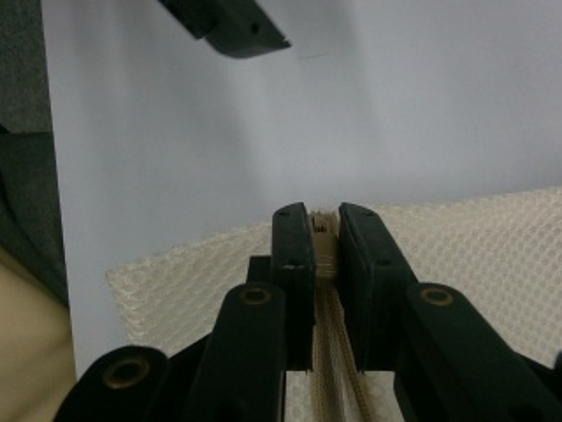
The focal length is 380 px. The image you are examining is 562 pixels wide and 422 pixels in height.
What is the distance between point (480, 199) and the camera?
0.15m

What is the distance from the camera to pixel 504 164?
0.16m

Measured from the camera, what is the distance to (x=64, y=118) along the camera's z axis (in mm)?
168

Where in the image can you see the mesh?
(533,264)

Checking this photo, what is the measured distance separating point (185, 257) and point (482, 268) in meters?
0.11

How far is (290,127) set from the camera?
163 mm

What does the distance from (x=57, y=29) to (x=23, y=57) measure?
821 millimetres

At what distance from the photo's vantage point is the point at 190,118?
16.6 cm

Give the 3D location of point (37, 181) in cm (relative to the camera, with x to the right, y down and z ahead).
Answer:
(-14.2, -1.7, 22.5)

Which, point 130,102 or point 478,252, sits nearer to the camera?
point 478,252

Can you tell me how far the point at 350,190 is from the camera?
157 mm

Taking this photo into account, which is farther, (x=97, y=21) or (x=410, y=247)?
(x=97, y=21)

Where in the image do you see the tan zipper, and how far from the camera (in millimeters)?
(325, 259), 91 millimeters

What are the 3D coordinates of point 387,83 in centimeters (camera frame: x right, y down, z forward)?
(4.6, -5.5, 16.5)

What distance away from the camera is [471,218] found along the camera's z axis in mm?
141

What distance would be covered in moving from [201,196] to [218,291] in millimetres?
41

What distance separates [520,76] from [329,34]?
8.5cm

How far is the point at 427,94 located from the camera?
0.16 m
